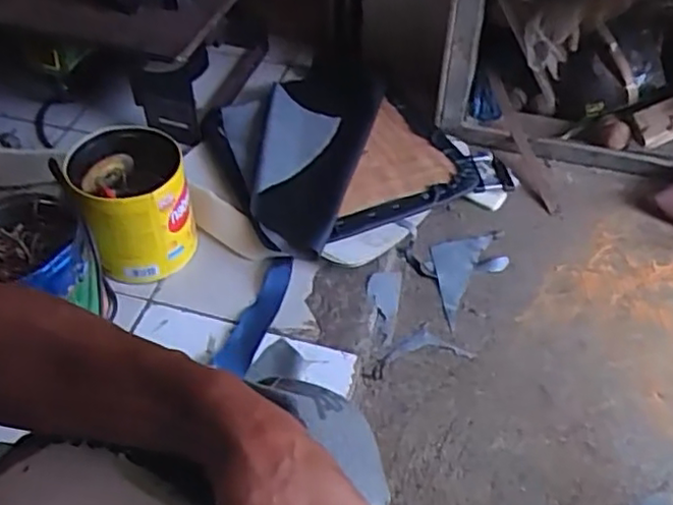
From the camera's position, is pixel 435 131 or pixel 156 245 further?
pixel 435 131

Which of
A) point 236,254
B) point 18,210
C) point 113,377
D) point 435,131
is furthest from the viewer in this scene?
point 435,131

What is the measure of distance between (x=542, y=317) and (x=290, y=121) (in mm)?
475

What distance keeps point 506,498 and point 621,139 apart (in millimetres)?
634

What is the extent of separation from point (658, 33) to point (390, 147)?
20.27 inches

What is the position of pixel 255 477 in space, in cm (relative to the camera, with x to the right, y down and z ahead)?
(-3.7, 10.1, 30.6)

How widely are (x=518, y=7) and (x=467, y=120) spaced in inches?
7.76

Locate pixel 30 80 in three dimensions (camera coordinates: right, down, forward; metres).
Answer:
(-0.502, -0.281, 1.113)

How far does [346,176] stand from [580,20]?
476 millimetres

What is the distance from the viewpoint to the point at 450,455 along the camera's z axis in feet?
2.594

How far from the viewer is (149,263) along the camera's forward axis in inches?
34.46

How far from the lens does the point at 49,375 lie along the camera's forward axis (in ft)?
1.231

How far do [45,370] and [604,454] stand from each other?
25.52 inches

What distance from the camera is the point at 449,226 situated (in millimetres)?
1013

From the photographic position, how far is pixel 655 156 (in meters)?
1.116

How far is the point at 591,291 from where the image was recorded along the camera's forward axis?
954 mm

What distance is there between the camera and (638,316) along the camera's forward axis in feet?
3.050

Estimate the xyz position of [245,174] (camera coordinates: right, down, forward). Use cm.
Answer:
(-13.5, -11.6, 101.4)

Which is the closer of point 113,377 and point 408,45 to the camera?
point 113,377

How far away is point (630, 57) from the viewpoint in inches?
43.26

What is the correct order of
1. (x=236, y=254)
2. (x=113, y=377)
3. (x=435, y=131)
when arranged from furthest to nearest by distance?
(x=435, y=131) > (x=236, y=254) > (x=113, y=377)

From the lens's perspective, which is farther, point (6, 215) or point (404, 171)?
point (404, 171)

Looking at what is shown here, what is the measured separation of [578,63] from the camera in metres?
1.121
